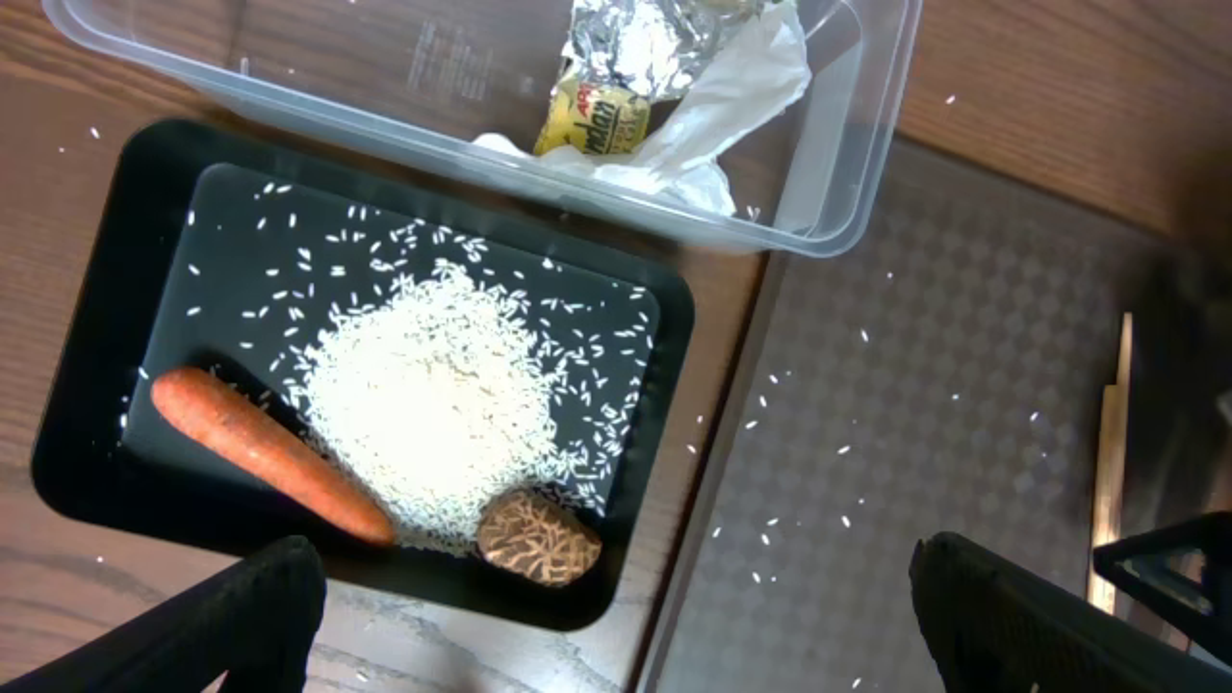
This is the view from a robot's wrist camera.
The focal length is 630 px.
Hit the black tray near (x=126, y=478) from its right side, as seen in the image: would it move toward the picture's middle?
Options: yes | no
no

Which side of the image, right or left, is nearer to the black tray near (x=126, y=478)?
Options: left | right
left

